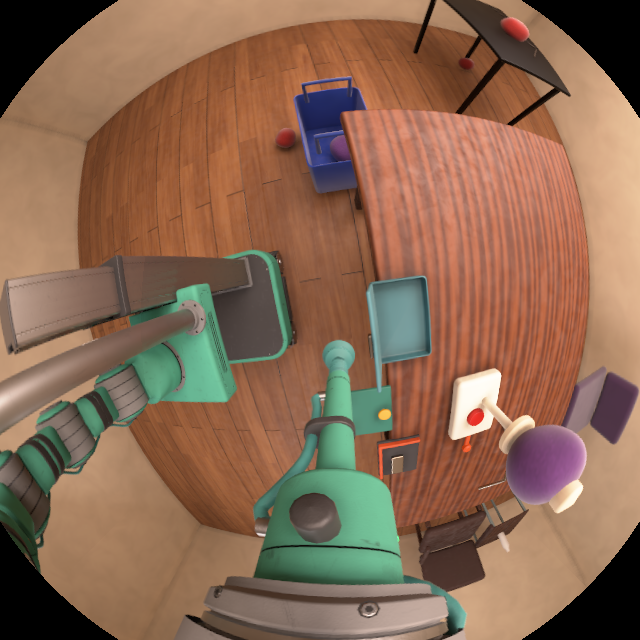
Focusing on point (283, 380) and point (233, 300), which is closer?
point (233, 300)

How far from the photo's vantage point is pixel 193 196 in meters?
1.191

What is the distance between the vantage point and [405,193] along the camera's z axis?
1.556 feet

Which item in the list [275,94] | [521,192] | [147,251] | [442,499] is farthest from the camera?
[147,251]

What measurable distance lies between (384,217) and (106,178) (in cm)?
255.1

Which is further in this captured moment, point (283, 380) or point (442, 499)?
point (283, 380)

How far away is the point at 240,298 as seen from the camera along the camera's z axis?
104.4 cm

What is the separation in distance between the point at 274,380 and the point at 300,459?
1394 millimetres

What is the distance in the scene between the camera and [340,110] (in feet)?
2.831

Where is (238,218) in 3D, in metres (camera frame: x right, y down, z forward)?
(-0.486, -0.606, 1.208)

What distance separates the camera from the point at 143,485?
1.629 meters

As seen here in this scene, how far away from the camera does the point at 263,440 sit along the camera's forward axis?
1.551 metres

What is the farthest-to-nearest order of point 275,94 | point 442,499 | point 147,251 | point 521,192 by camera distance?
point 147,251, point 275,94, point 442,499, point 521,192

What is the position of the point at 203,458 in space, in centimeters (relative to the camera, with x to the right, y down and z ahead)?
(-111.3, 132.3, 169.9)

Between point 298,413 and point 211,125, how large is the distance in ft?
7.019

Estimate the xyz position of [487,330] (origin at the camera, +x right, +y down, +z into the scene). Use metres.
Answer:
(0.478, 0.030, 0.528)

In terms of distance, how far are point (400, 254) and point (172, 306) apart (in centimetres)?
59.0

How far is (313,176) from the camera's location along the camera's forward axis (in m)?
0.899

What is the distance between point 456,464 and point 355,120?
3.893 feet

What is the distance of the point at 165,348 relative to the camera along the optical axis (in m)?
0.518

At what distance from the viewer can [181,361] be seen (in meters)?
0.537

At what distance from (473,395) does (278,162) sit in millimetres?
1462

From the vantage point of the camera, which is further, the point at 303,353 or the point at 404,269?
the point at 303,353
